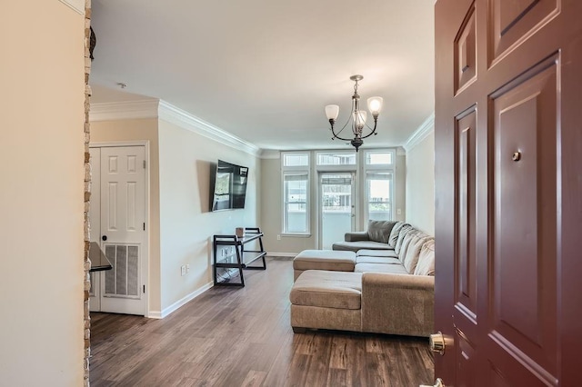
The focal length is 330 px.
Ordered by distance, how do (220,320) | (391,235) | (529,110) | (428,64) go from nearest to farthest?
(529,110), (428,64), (220,320), (391,235)

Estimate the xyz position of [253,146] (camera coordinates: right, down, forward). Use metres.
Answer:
(-0.79, -0.98, 6.81)

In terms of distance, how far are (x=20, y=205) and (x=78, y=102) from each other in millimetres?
535

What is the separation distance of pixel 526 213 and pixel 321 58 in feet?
7.07

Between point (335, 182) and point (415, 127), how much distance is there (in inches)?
100

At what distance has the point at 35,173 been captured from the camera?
4.31 ft

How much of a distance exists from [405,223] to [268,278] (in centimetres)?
269

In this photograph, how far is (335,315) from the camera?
124 inches

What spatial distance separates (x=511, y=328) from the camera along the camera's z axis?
2.08ft

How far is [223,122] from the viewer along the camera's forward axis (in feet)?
15.1

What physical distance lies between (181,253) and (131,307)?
805mm

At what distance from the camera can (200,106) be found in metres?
3.81

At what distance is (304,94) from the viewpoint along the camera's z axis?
10.9 ft

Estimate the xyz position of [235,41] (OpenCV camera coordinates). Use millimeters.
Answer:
(-378, -1029, 2199)

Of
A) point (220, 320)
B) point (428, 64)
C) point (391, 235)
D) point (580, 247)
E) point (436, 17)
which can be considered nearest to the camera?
point (580, 247)

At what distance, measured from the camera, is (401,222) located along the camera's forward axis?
6.24m

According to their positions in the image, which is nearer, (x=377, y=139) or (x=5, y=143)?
(x=5, y=143)

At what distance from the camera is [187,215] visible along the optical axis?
4293 millimetres

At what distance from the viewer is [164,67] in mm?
2635

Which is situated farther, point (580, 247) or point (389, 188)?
point (389, 188)

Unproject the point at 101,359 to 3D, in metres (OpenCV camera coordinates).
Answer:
(-1.61, 1.41, 2.77)

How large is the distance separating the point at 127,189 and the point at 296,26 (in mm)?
2774
